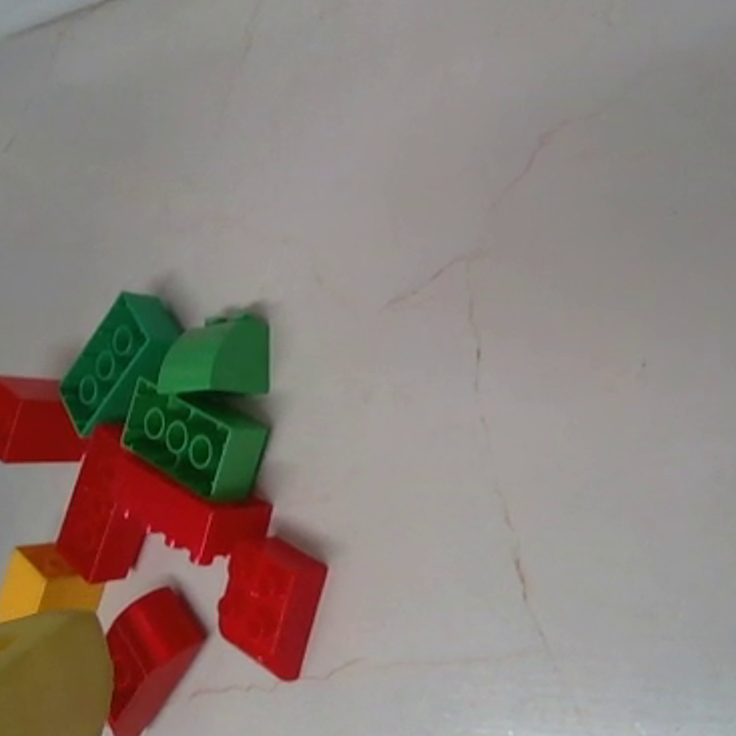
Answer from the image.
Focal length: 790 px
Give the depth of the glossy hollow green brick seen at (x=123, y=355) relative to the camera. 35.0 centimetres
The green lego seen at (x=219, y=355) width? 3.9 centimetres
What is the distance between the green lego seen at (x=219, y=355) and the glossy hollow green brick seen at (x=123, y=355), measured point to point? 7.2 centimetres
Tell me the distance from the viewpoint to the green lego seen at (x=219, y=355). 30.5 centimetres
